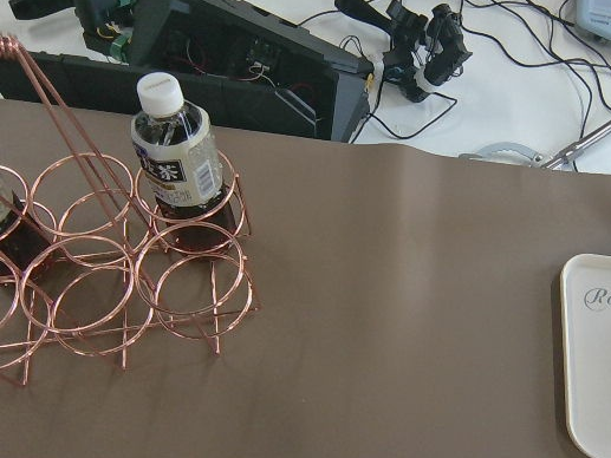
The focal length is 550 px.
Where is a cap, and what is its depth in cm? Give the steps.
Location: (158, 90)
Opposite edges: (153, 73), (167, 115)
Apparent size = √((167 − 153)² + (115 − 73)²) = 44 px
Real size ≈ 3.2 cm
Depth = focal length × real size / apparent size = 550 × 3.2 / 44 = 40.0 cm
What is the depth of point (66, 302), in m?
0.552
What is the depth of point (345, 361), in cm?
54.8
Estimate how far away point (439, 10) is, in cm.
77.1
